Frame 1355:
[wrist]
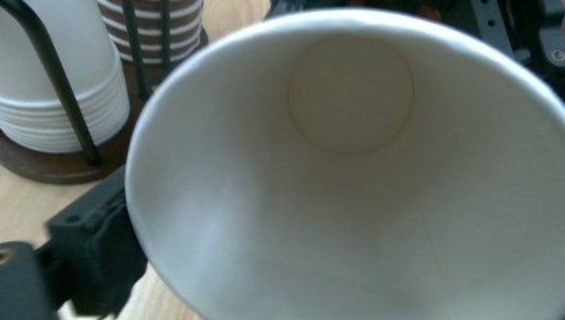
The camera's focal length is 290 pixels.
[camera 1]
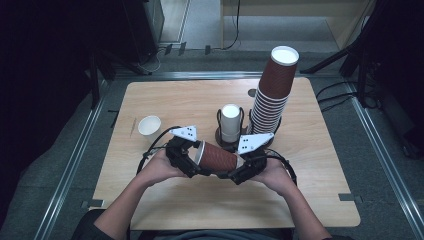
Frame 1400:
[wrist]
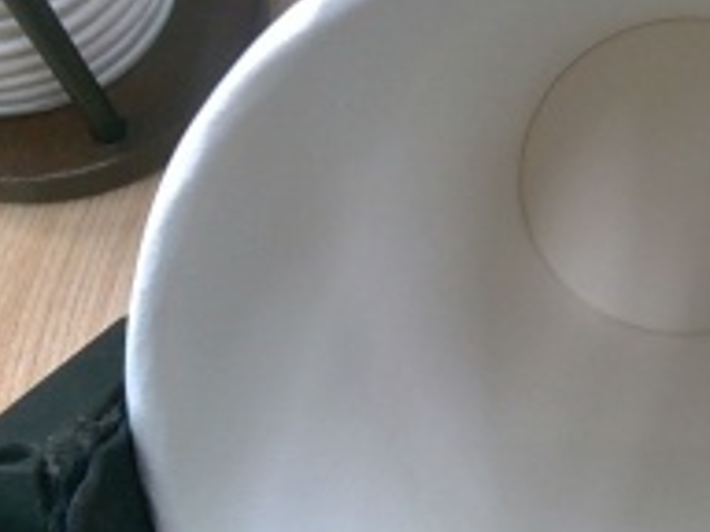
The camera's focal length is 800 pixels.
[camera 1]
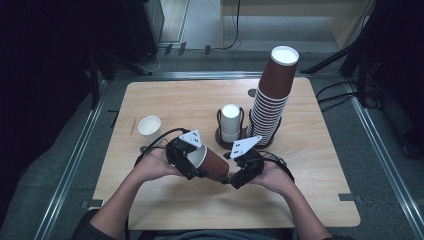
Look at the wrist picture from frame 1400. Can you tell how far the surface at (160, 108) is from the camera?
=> roughly 20.3 centimeters
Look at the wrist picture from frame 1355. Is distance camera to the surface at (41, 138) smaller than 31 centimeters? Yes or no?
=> yes
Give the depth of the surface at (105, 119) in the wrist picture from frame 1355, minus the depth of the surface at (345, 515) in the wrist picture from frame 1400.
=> 10.5 centimeters
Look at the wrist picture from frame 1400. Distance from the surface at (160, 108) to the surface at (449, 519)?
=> roughly 14.6 centimeters
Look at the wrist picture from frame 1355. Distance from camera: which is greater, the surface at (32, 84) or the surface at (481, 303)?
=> the surface at (32, 84)
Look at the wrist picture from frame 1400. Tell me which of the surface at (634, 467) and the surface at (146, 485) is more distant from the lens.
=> the surface at (634, 467)
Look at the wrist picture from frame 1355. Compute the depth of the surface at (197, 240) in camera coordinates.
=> roughly 7.1 centimeters
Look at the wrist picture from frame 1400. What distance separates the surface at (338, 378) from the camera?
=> roughly 7.9 centimeters
